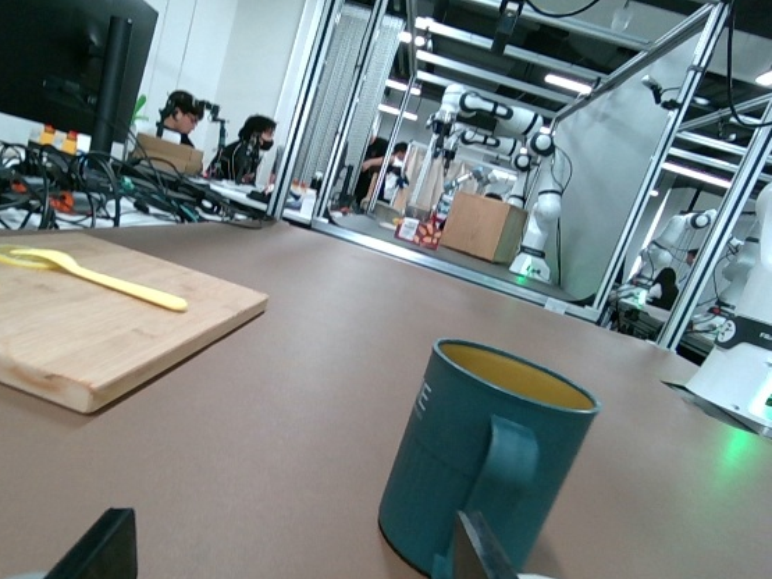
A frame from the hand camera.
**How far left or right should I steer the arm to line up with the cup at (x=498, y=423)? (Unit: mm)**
The lateral move that lines the hand up with the cup is 78 mm to the right.

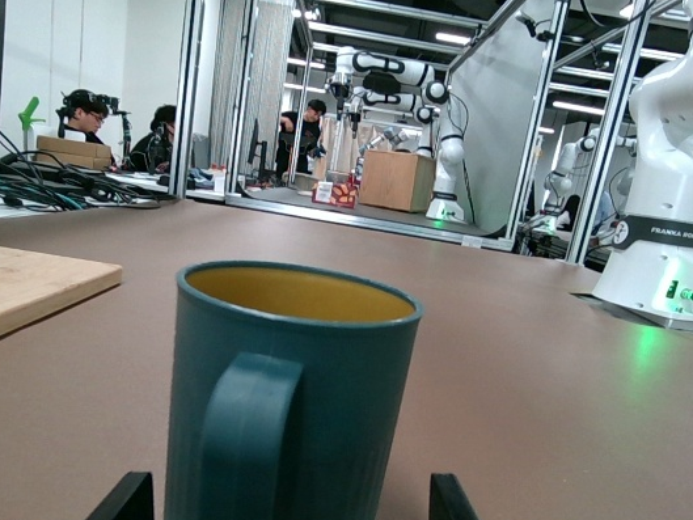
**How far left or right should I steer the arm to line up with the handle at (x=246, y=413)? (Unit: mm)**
The lateral move that lines the hand up with the handle at (x=246, y=413) is 7 mm to the left.

